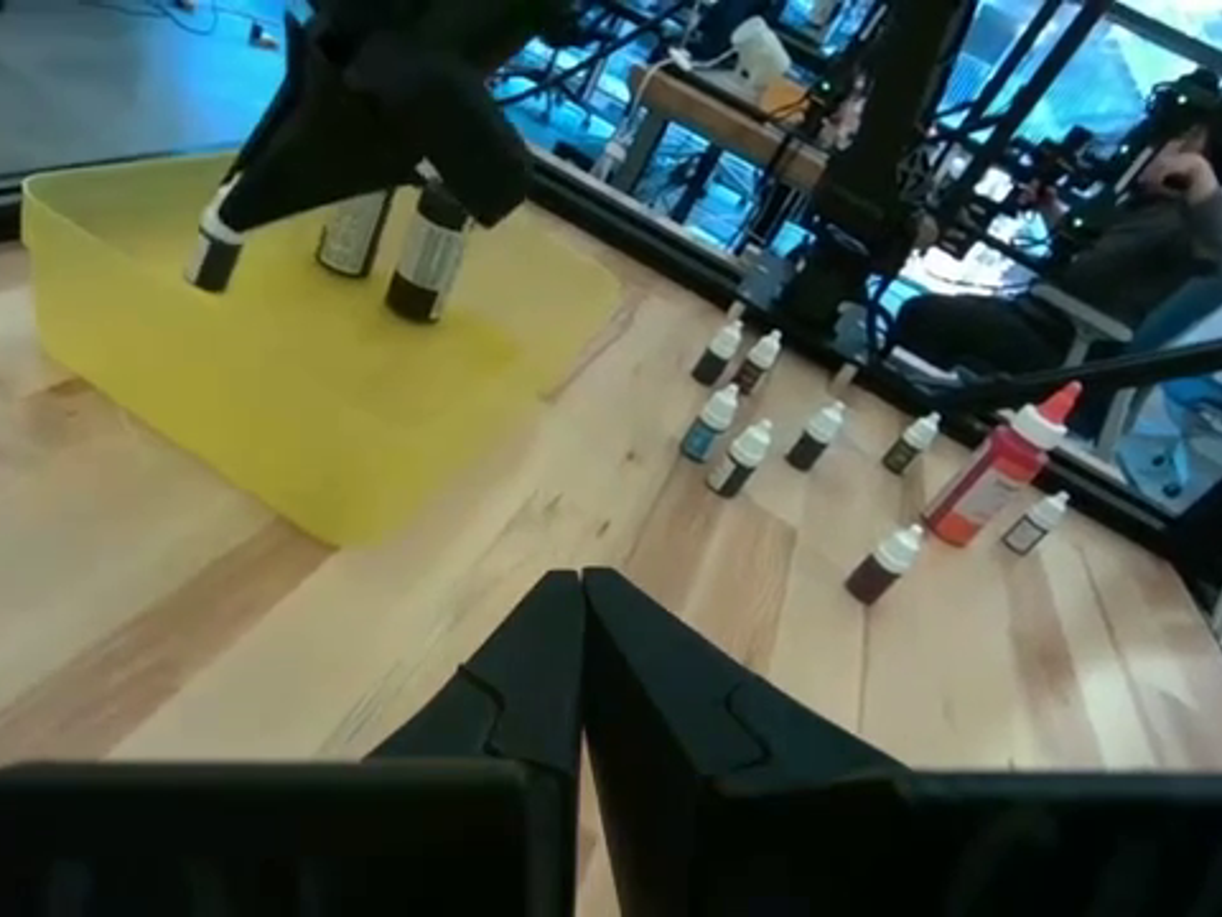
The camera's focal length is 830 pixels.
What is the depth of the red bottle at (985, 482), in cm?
49.1
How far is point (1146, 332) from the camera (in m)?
2.093
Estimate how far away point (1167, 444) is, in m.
3.214
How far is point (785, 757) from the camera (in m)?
0.060
